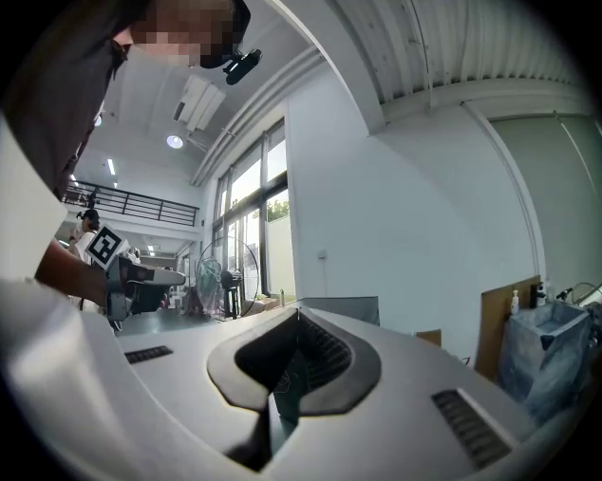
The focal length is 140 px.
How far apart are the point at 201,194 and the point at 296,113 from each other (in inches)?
187.93

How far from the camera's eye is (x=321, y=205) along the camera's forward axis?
4.924 ft

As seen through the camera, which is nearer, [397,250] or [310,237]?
[397,250]

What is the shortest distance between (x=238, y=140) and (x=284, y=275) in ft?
12.130

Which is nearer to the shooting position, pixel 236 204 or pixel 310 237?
pixel 310 237

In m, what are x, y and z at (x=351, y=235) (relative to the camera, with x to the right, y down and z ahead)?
(0.462, -0.043, 1.267)

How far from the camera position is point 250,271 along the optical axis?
2.691m

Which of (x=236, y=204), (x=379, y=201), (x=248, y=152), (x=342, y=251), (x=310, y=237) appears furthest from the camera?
(x=248, y=152)

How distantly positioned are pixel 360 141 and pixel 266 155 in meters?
2.283

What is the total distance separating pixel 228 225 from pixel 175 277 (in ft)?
12.102

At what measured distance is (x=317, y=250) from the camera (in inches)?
57.93

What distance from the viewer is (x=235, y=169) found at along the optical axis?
3.867 meters

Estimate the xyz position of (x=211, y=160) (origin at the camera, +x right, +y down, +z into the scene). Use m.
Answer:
(-2.907, -2.568, 3.888)

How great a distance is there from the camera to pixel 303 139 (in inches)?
70.27

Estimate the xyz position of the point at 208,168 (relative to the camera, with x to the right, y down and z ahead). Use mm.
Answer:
(-3138, -2432, 4110)

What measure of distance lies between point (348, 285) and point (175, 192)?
615.4cm

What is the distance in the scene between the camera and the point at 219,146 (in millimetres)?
3496

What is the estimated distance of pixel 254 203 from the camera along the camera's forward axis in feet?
9.092

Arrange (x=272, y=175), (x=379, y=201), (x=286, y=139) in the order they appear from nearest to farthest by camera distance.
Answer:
(x=379, y=201)
(x=286, y=139)
(x=272, y=175)

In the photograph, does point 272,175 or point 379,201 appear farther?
point 272,175

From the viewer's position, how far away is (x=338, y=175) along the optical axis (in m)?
1.406

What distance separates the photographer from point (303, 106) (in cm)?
189.2

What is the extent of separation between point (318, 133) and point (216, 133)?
3912 mm
